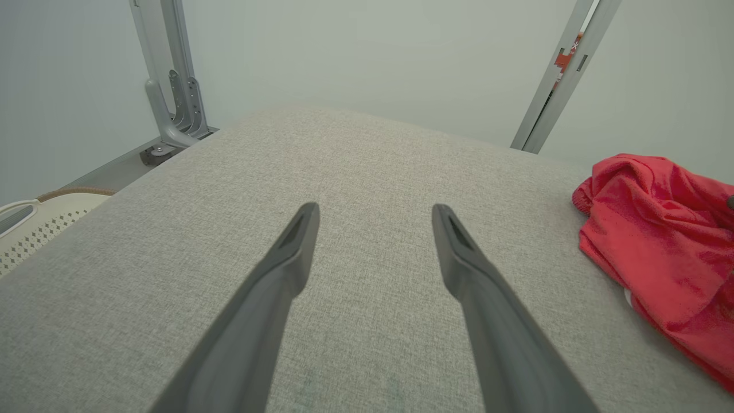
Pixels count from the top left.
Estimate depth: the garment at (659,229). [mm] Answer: Approximately 207mm.
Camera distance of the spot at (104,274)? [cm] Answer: Its depth is about 19.4cm.
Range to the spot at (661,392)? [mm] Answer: Looks like 168mm.
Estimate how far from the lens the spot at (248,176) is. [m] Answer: 0.293m, roughly.
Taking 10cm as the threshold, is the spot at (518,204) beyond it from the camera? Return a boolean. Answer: true
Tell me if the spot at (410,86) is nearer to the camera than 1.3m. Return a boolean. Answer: true
